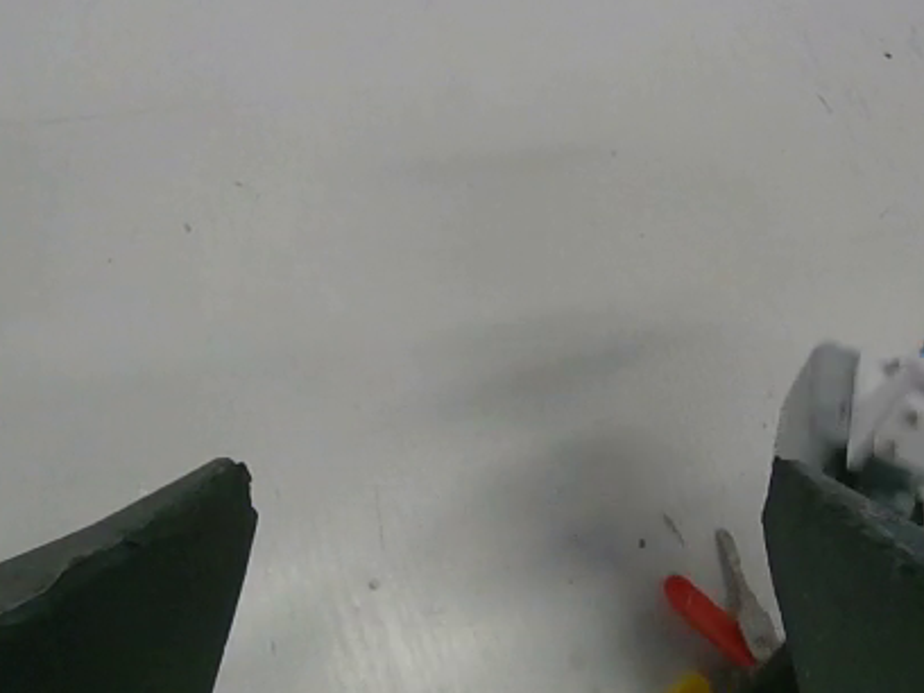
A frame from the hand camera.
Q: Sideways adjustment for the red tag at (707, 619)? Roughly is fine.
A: Right 8 cm
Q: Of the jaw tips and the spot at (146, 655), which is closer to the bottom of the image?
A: The spot at (146, 655)
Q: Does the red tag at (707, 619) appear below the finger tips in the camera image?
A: Yes
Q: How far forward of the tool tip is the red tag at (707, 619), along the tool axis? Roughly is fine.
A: 6 cm
